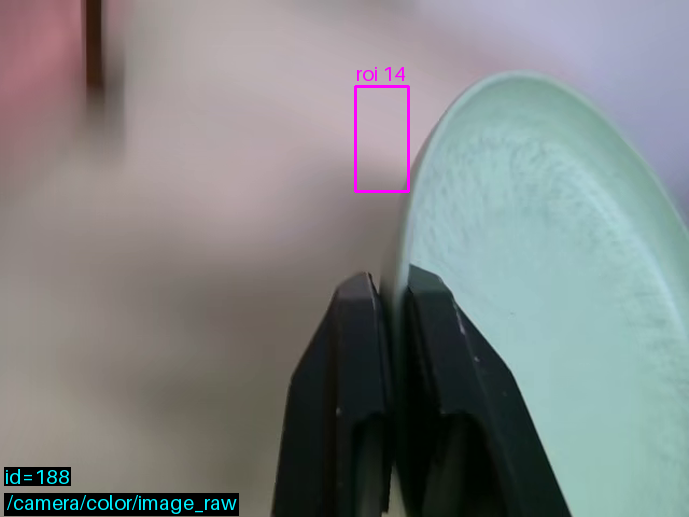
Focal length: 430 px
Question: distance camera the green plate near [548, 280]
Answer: 15.4 centimetres

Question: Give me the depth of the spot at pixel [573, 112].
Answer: 17.1 centimetres

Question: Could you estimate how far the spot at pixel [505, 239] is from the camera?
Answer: 14.4 centimetres

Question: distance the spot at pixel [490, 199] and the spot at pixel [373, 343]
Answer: 9.6 centimetres

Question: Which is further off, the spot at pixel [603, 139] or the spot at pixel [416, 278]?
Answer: the spot at pixel [603, 139]

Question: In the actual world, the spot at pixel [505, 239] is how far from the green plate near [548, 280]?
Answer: 2.7 centimetres

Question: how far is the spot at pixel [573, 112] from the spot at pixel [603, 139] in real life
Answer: 2.3 centimetres

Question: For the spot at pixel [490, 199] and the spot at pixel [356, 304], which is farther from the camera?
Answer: the spot at pixel [490, 199]

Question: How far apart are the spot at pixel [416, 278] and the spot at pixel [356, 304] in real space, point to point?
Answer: 1.4 centimetres

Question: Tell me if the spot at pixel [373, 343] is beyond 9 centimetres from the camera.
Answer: no

